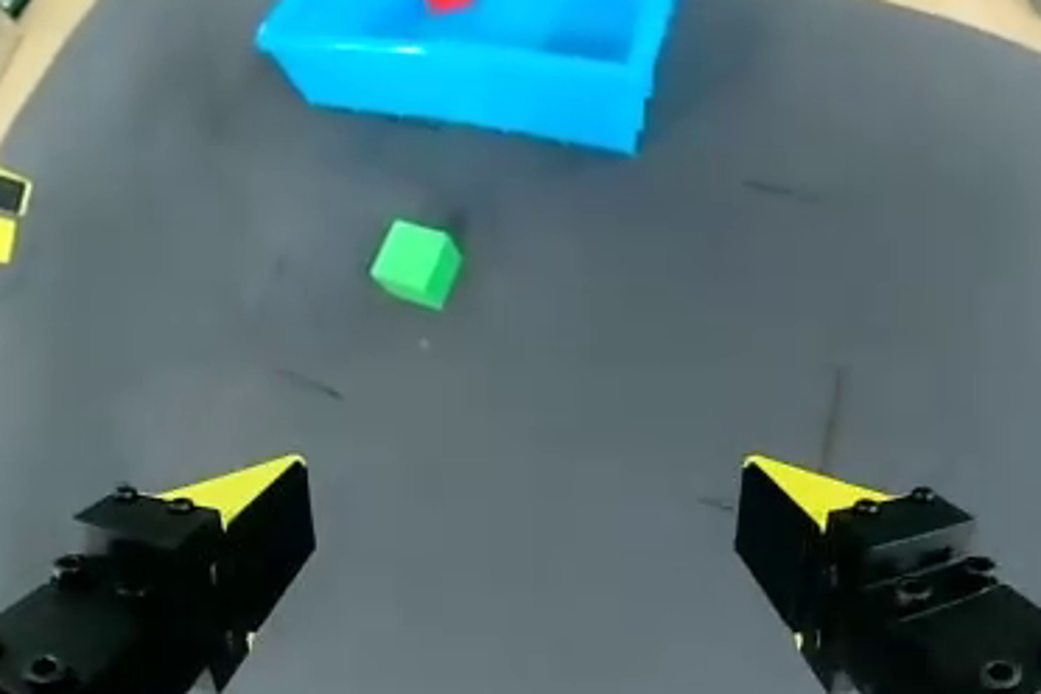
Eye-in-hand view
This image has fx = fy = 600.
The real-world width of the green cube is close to 4.0cm.
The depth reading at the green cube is 27.7cm.
